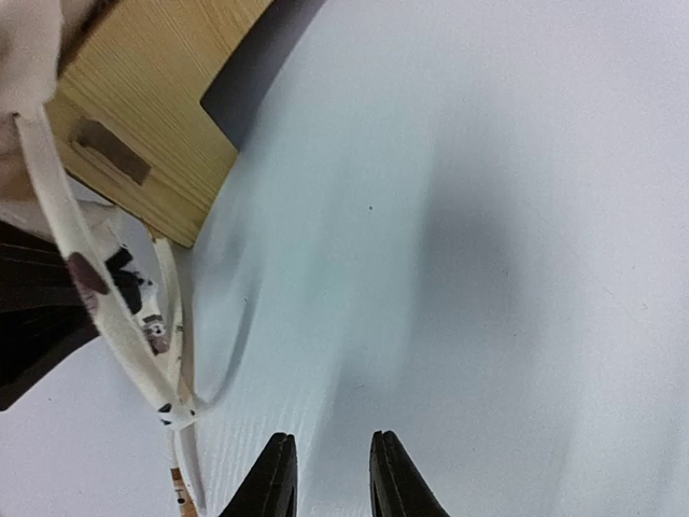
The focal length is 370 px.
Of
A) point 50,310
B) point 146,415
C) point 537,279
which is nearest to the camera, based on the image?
point 50,310

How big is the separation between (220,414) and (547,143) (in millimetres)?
207

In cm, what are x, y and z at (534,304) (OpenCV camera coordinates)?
(8.3, 1.9, 14.0)

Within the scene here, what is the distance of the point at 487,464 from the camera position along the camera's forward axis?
0.407ft

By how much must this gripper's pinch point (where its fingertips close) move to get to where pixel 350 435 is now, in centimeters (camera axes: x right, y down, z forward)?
(0.6, 2.1, 4.8)

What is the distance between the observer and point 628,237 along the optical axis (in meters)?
0.14

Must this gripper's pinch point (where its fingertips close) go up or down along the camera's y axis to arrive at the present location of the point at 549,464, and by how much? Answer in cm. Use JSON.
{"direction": "down", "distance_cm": 3.1}

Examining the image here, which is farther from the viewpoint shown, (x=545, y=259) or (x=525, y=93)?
(x=525, y=93)

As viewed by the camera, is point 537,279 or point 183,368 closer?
point 537,279

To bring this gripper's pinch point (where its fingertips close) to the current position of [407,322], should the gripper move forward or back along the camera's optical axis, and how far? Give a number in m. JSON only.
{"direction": "forward", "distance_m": 0.058}

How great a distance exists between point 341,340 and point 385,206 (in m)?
0.07

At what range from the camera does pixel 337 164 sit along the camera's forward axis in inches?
7.26

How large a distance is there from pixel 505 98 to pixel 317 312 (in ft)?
0.49

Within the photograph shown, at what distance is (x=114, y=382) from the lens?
0.18 metres

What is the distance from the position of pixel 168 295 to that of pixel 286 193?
3.21 inches

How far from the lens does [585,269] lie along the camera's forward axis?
0.14 meters

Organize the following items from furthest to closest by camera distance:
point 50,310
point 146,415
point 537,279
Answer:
1. point 146,415
2. point 537,279
3. point 50,310

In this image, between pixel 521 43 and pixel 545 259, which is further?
pixel 521 43

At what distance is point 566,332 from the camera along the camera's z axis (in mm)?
132

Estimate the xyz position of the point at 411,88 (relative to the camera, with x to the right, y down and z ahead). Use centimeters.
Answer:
(4.2, -9.5, 19.0)

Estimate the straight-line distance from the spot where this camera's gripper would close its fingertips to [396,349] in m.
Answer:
0.06

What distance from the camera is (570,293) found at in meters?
0.14

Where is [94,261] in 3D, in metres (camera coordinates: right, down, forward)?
(-0.072, 0.001, 0.093)

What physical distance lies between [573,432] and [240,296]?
162 mm

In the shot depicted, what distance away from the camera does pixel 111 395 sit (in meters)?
0.17

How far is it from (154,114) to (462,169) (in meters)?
0.14

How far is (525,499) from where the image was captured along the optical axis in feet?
0.38
